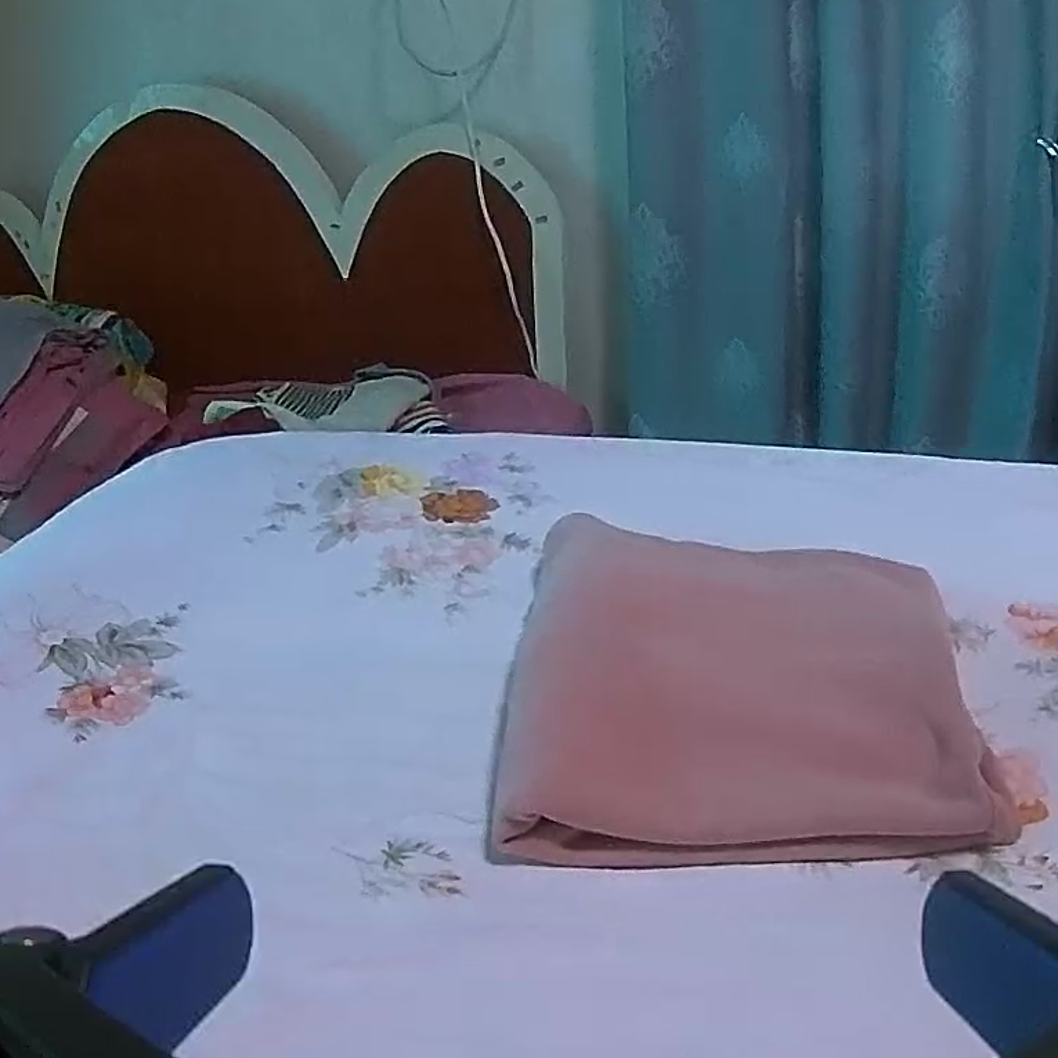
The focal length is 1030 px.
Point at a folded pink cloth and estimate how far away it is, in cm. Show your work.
Position in the image: (736, 711)
Opposite edges: (506, 687), (970, 712)
Size in the image = √((970 − 506)² + (712 − 687)²) = 465 px
Physical size ≈ 24.7 cm
Depth = focal length × physical size / size in the image = 1030 × 24.7 / 465 = 54.7 cm
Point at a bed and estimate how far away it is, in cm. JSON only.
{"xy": [199, 748], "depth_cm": 51.2}
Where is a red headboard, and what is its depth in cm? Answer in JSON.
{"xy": [284, 246], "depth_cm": 166.7}
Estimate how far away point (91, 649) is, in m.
0.59
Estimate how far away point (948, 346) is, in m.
1.56
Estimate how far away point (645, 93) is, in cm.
143.6
